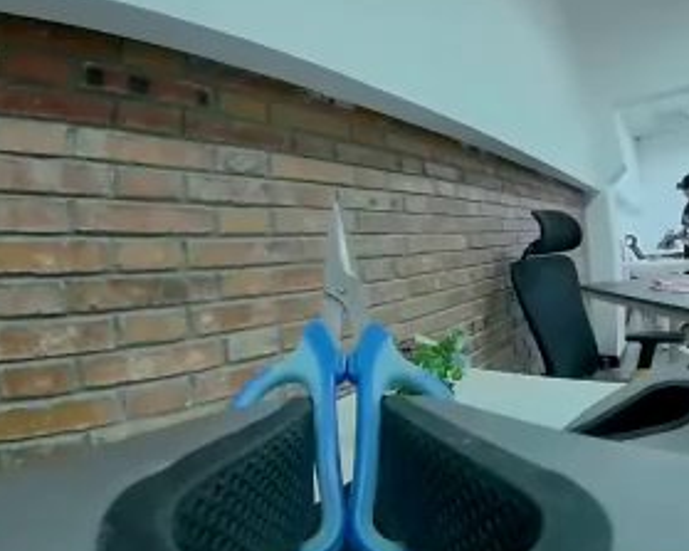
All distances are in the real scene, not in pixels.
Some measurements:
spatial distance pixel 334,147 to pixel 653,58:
3059 mm
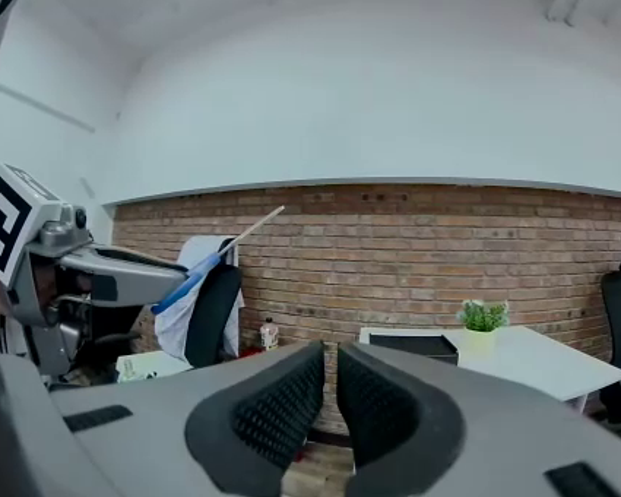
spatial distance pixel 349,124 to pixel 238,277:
921 mm
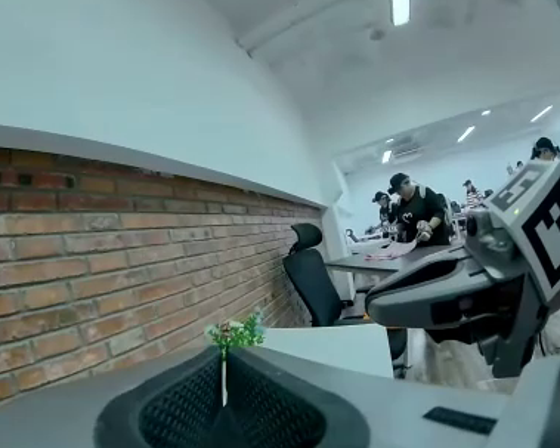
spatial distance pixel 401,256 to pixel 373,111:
2110 mm
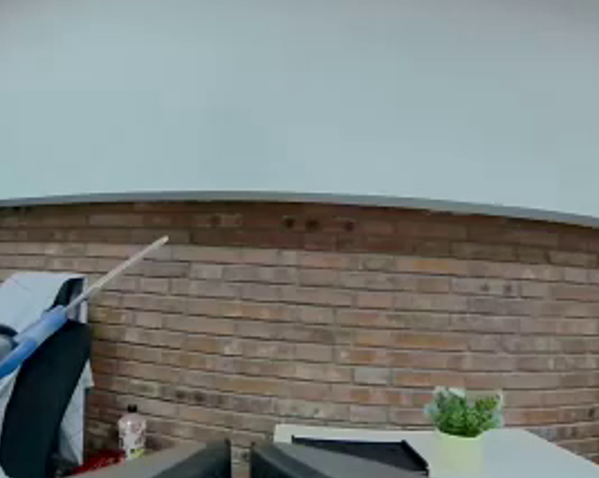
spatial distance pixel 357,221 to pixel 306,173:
247 mm
